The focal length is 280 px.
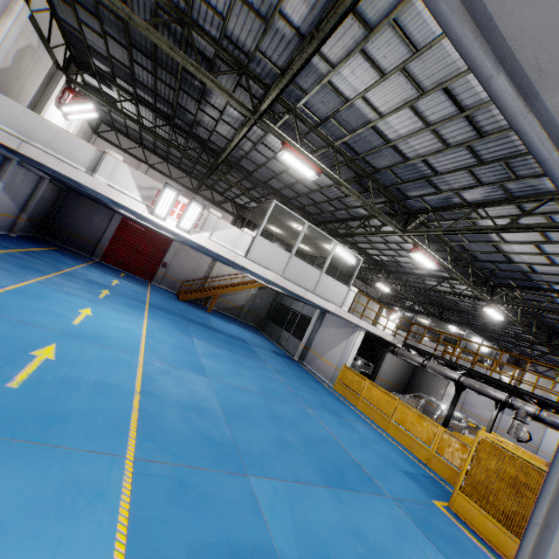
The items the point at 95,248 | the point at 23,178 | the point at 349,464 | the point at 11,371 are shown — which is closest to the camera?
the point at 11,371

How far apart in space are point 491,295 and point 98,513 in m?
18.3

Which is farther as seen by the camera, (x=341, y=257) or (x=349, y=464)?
(x=341, y=257)

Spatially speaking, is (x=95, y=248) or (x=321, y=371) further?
(x=95, y=248)

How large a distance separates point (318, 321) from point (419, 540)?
45.6ft

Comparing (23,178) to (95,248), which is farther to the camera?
(95,248)

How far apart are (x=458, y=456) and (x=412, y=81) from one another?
11.7m

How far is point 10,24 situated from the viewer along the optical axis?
8625 millimetres

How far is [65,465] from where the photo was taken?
357 centimetres

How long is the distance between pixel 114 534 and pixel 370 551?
404cm

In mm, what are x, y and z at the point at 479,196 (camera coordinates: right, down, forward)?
(6767, -2799, 9477)

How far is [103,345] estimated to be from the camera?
24.4 ft

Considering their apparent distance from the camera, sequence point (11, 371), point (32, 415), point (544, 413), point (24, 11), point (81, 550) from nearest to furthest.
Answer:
point (81, 550) < point (32, 415) < point (11, 371) < point (24, 11) < point (544, 413)

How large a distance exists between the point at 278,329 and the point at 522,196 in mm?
17969

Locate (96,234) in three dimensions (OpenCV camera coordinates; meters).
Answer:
(-13.37, -3.29, 20.42)

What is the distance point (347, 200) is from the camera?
14.2 m

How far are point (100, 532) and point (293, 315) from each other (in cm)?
2519

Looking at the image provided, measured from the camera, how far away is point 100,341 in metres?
7.56

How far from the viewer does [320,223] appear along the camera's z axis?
19.0 m

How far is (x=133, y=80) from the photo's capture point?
40.9 feet

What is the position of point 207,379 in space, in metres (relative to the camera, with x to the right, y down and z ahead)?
(-2.19, 3.04, 8.48)

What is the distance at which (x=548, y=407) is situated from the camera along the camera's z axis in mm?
12328

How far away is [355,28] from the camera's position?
6148mm
